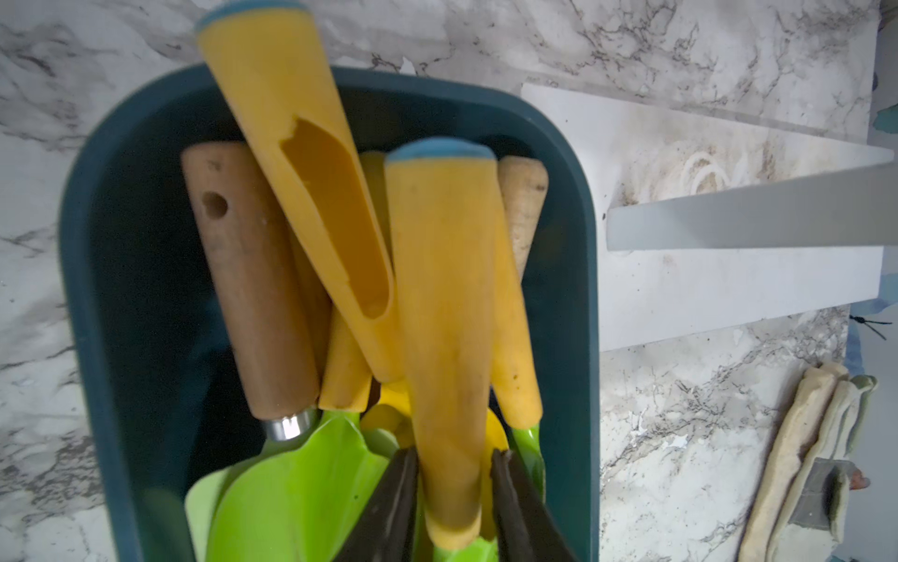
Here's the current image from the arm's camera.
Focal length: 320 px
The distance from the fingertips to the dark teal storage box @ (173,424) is ninety millimetres.
